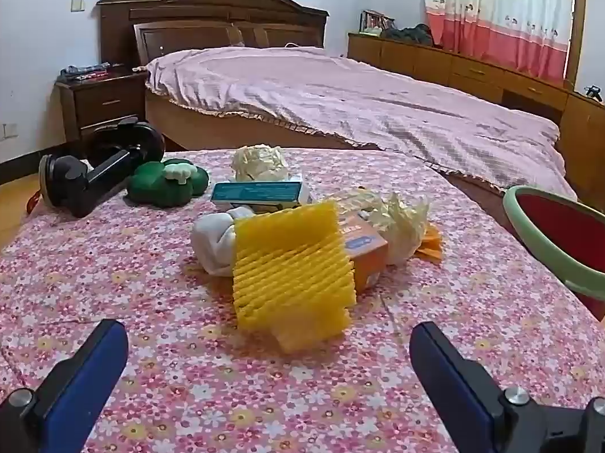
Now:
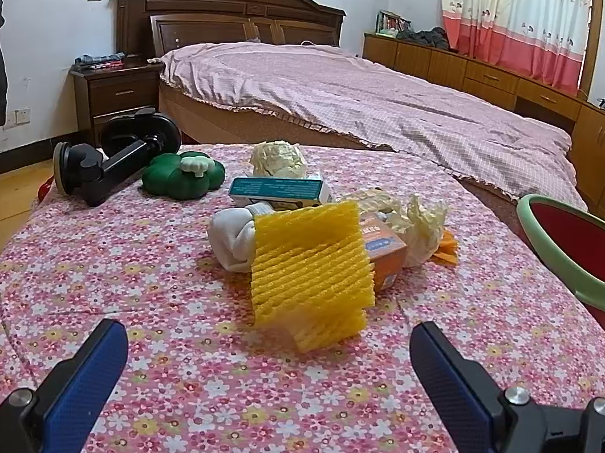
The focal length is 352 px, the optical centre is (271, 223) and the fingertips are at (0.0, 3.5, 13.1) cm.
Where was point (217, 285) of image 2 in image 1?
[202, 290]
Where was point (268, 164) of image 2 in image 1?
[250, 168]
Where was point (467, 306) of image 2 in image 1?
[453, 301]
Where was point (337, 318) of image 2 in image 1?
[320, 317]
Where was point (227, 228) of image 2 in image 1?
[209, 234]
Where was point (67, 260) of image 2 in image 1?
[55, 271]
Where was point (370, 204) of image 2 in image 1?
[353, 203]
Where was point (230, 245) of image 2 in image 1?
[213, 250]
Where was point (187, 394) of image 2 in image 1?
[174, 398]
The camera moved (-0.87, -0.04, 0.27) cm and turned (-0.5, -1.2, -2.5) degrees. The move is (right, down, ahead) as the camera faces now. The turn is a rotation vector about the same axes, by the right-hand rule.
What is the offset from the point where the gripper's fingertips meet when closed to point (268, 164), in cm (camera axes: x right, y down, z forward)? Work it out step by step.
Same point in image 1: (250, 168)
Lens distortion: small
Without the rotation = (250, 168) rotated by (0.5, 1.2, 2.5) degrees = (260, 164)
Parallax in x = 260 − 268 = -8 px, too small to triangulate
Estimated depth ≈ 34.1 cm
Right of the camera = (x − centre x) × depth ÷ focal length = (268 − 271) × 34.1 ÷ 352 = -0.3 cm
Down from the camera = (y − centre y) × depth ÷ focal length = (164 − 223) × 34.1 ÷ 352 = -5.7 cm
Offset = (right, down, depth) − fingertips = (-0.3, -5.7, 34.1) − (0.0, 3.5, 13.1) = (-0.3, -9.2, 21.0) cm
Is that point where the fingertips would close? no
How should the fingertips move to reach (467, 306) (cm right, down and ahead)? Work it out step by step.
Same point in image 1: (453, 301)
Lens distortion: too large to triangulate
Estimated depth ≈ 25.7 cm
Right of the camera ≈ 16.5 cm
Down from the camera ≈ 7.0 cm
Offset = (right, down, depth) − fingertips = (16.5, 7.0, 25.7) − (0.0, 3.5, 13.1) = (16.5, 3.5, 12.6) cm
Is that point where the fingertips would close? no
